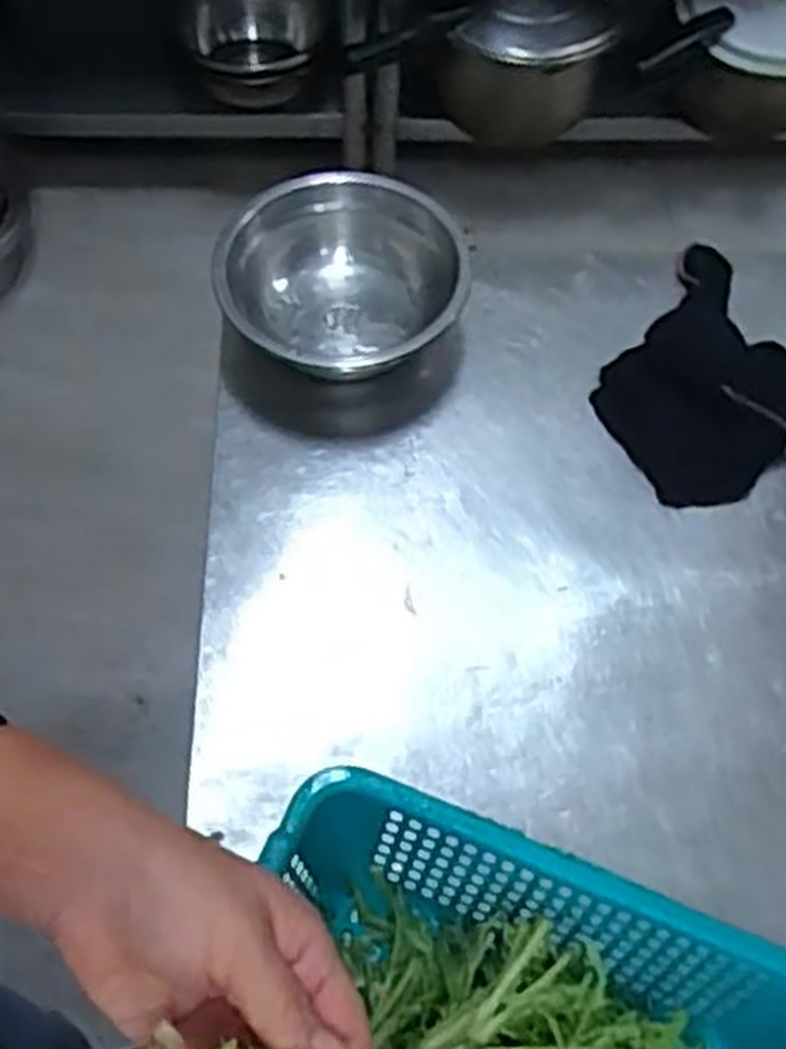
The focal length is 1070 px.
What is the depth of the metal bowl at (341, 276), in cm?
75.5
